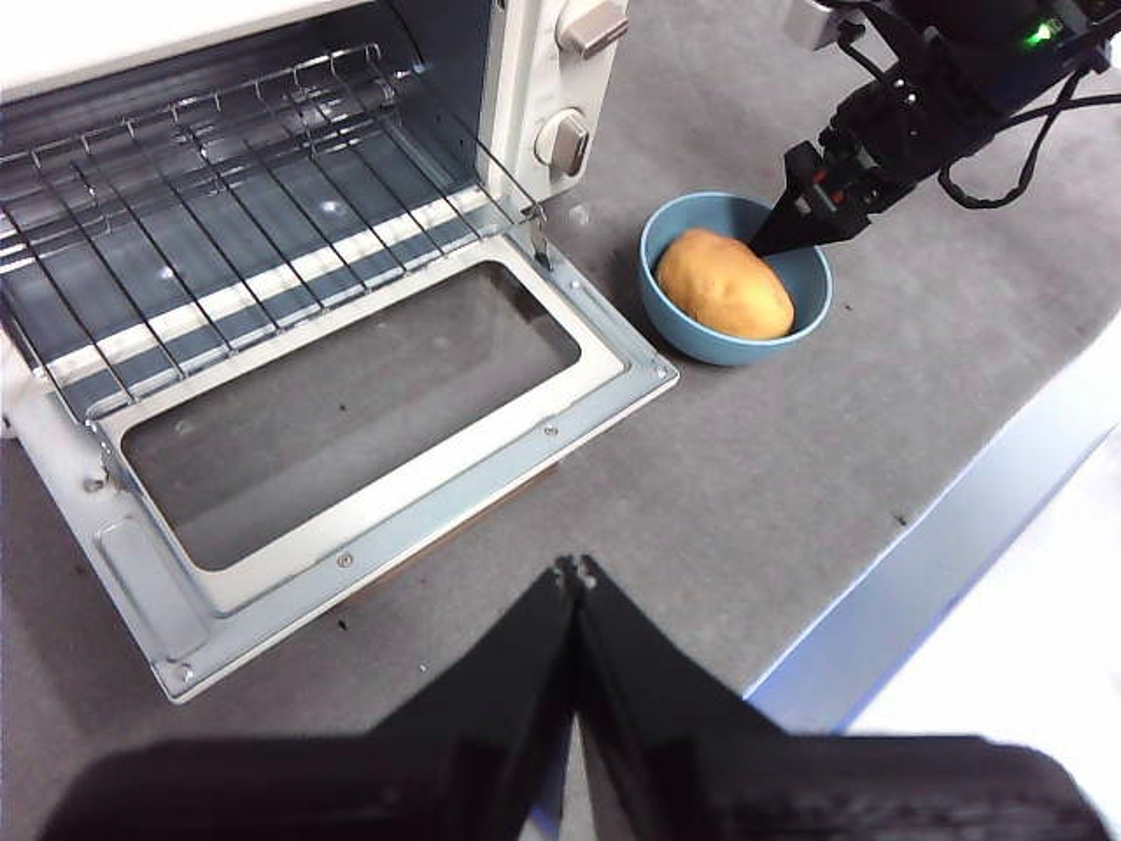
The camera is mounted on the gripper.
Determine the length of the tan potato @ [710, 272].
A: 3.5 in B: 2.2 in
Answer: A
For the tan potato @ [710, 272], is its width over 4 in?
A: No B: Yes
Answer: A
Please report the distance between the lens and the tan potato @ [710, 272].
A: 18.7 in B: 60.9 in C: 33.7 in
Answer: A
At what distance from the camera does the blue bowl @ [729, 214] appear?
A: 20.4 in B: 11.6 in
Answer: A
